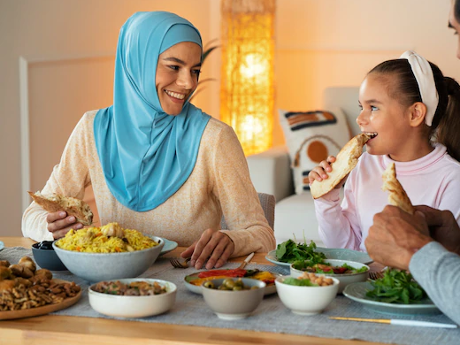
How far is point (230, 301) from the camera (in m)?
1.235
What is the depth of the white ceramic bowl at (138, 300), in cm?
125.3
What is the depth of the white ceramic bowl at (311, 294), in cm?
126.6
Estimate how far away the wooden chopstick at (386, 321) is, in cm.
124.9
